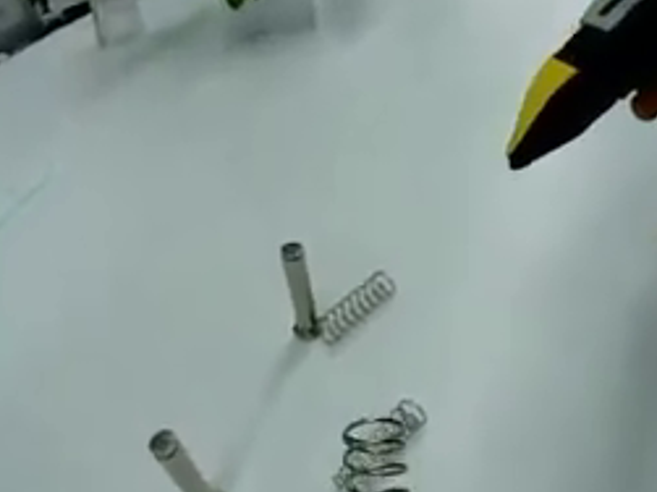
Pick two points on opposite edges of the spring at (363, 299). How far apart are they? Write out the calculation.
Actual size ≈ 5.1 cm
Edge pixels: (323, 334), (391, 277)
Apparent size = √((391 - 323)² + (334 - 277)²) = 89 px
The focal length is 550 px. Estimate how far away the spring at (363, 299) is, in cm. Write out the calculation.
Depth = focal length × actual size / apparent size = 550 × 5.1 / 89 = 31.5 cm
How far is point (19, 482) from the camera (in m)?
0.23
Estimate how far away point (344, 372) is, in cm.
28.0
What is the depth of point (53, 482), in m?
0.23
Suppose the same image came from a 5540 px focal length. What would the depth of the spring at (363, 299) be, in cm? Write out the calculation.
Depth = focal length × actual size / apparent size = 5540 × 5.1 / 89 = 317.5 cm
